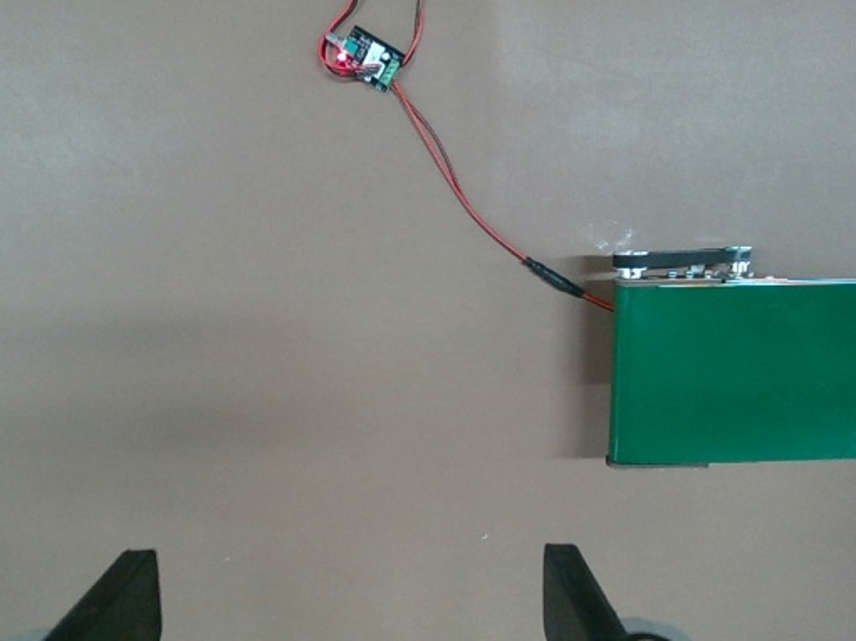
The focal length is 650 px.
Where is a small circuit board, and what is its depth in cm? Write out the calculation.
Position in the image: (363, 47)
Endpoints: (343, 42), (394, 74)
Size in pixels = sqrt((394 - 343)^2 + (74 - 42)^2) = 60 px
Real size ≈ 4.9 cm
Depth = focal length * real size / size in pixels = 650 * 4.9 / 60 = 53.1 cm
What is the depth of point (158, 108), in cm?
55.5
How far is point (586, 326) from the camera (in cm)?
58.7
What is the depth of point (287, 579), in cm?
63.4
